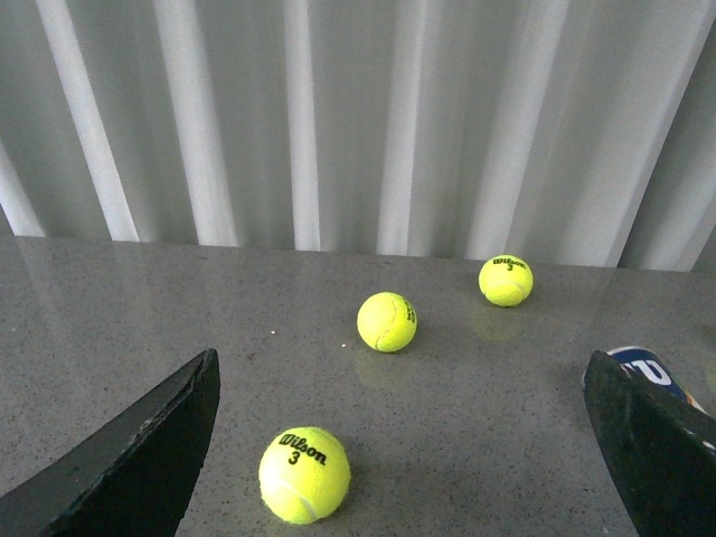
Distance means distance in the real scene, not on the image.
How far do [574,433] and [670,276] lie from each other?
1.407 ft

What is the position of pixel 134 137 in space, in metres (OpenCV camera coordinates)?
(-0.317, -0.196, 0.631)

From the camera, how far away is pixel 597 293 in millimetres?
649

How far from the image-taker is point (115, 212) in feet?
2.220

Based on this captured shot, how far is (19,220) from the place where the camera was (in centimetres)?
69.6

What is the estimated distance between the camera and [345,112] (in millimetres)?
597

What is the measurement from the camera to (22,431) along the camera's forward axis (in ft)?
1.284

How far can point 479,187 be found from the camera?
25.68 inches

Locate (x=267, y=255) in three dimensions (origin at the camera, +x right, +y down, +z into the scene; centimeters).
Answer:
(-13.7, -3.0, 68.5)

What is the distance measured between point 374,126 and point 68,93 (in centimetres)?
40.4

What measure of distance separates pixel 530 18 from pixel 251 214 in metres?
0.457

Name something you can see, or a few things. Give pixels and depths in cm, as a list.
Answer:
- tennis can (651, 368): 39.3 cm

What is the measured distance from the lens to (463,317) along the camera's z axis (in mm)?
577

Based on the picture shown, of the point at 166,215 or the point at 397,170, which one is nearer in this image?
the point at 397,170

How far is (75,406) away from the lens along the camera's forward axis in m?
0.417

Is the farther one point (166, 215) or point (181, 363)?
point (166, 215)

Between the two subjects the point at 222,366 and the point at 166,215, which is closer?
the point at 222,366

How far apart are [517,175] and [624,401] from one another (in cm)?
58.7
